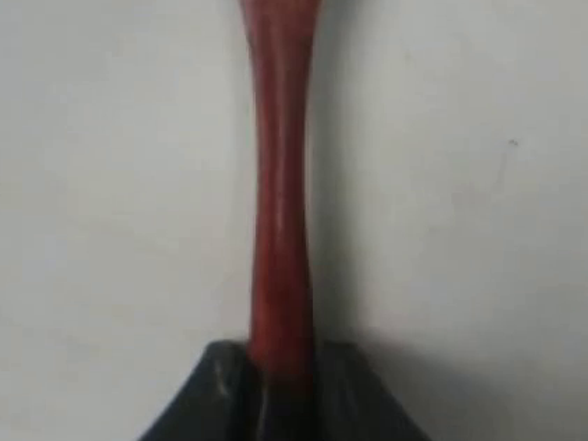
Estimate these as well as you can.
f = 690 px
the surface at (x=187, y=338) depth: 12.3 cm
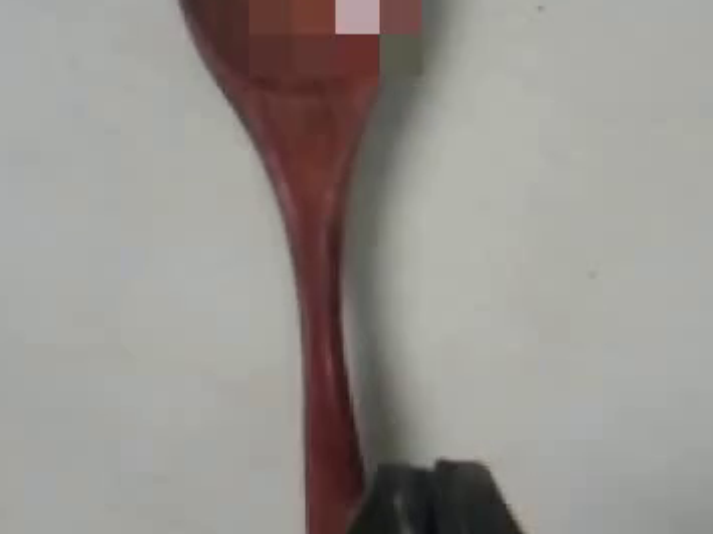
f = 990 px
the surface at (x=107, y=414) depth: 18.1 cm
